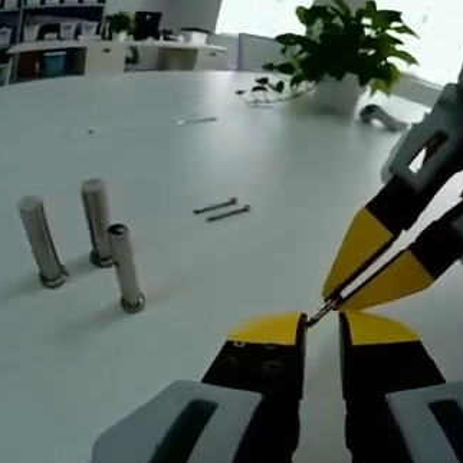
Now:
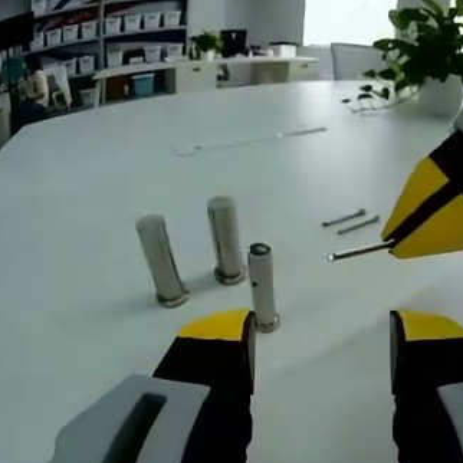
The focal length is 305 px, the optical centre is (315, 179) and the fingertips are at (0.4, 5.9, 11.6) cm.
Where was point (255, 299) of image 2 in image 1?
[119, 279]
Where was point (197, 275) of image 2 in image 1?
[76, 257]
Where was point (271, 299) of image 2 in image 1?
[134, 280]
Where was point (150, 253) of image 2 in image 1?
[31, 234]
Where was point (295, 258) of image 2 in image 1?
[165, 242]
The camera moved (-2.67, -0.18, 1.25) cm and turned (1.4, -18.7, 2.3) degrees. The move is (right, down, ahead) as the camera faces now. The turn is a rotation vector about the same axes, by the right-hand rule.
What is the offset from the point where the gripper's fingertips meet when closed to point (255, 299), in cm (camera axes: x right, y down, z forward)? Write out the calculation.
In image 1: (119, 279)
Lens distortion: too large to triangulate
Estimated depth ≈ 16.9 cm
Right of the camera ≈ -3.6 cm
Down from the camera ≈ 7.1 cm
From the fingertips = (right, down, depth) − fingertips = (-3.6, 7.1, 16.9) − (0.4, 5.9, 11.6) = (-4.0, 1.2, 5.3) cm
Between the fingers? no
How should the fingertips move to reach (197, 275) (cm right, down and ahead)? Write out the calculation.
In image 1: (76, 257)
Lens distortion: too large to triangulate
Estimated depth ≈ 21.8 cm
Right of the camera ≈ -9.2 cm
Down from the camera ≈ 7.5 cm
From the fingertips = (right, down, depth) − fingertips = (-9.2, 7.5, 21.8) − (0.4, 5.9, 11.6) = (-9.6, 1.6, 10.2) cm
Between the fingers? no
